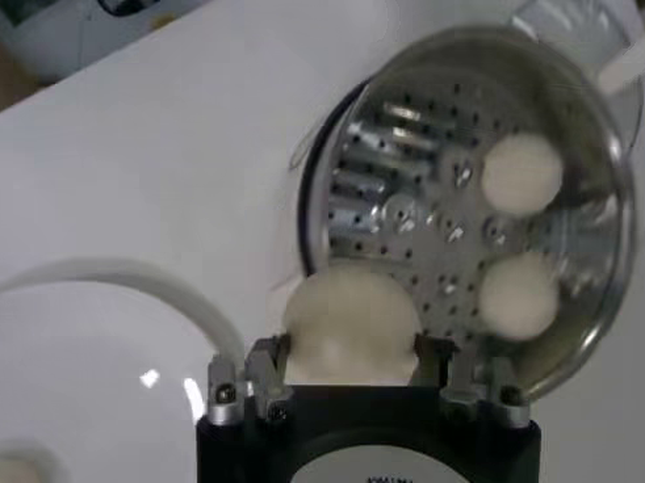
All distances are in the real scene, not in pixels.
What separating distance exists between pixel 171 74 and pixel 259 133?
0.110 meters

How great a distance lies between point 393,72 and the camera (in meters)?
0.319

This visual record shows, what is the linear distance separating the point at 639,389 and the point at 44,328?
84.6 centimetres

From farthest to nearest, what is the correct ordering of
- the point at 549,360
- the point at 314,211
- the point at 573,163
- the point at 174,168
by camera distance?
1. the point at 174,168
2. the point at 573,163
3. the point at 549,360
4. the point at 314,211

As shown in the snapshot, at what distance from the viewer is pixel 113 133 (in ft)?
1.472

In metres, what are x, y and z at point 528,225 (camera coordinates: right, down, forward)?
(0.212, -0.017, 0.436)

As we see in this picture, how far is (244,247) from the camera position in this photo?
49.1 centimetres

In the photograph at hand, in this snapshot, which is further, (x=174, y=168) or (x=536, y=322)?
(x=174, y=168)

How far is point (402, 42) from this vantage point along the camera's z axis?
54.9cm

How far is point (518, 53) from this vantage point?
35.5 centimetres

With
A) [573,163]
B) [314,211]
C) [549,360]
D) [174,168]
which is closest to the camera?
[314,211]

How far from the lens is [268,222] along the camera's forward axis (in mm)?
498

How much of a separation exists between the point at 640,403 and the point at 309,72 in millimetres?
732

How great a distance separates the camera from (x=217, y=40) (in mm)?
480

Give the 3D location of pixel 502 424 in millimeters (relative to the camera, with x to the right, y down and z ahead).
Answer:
(62, 63, 145)

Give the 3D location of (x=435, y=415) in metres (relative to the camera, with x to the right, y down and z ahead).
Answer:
(0.039, 0.061, 0.148)

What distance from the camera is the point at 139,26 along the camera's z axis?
91.9cm

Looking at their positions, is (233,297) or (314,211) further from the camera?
(233,297)

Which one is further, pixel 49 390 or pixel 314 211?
pixel 49 390

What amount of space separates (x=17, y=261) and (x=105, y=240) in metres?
0.080

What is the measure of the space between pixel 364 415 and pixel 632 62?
0.651m

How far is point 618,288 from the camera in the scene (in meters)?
0.366

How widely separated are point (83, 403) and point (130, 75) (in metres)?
0.341
